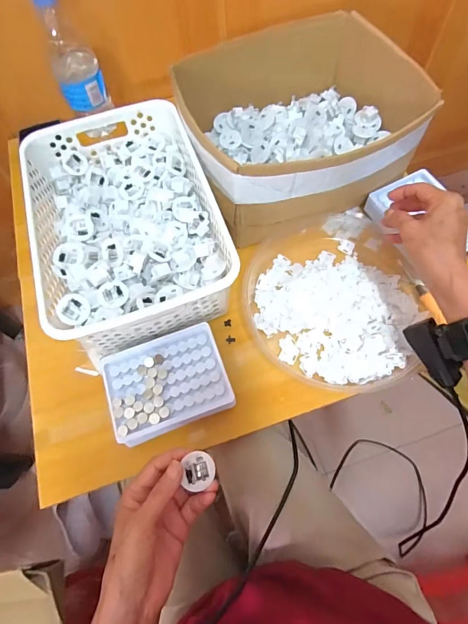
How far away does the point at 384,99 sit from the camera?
52.2cm

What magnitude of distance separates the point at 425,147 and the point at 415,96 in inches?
24.37

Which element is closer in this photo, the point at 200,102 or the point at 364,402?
the point at 200,102

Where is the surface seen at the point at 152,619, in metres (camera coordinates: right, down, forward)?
(-0.064, 0.239, 0.298)

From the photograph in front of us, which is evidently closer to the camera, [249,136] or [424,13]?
[249,136]

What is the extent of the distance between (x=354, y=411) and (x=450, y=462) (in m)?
0.22

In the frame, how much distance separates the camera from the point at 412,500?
0.82 m

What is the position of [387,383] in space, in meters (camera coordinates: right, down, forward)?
(0.175, 0.081, 0.427)

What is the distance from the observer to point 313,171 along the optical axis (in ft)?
1.35

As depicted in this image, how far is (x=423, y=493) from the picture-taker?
82.2 cm

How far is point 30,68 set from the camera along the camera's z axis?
1.927ft

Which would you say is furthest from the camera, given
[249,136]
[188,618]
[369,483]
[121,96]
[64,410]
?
[369,483]

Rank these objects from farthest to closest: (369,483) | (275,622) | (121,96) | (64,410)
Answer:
(369,483), (121,96), (64,410), (275,622)

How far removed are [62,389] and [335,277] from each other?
14.53 inches

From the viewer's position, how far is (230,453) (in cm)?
45.9

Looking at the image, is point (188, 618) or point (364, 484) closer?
point (188, 618)

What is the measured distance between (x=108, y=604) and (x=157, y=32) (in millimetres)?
731

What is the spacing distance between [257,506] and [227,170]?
0.39 metres

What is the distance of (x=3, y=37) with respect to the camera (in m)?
0.54

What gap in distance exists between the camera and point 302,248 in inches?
20.49

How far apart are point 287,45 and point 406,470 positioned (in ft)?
2.84

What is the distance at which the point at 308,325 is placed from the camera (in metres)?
0.47

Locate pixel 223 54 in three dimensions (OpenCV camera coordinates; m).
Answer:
(-0.014, -0.354, 0.503)
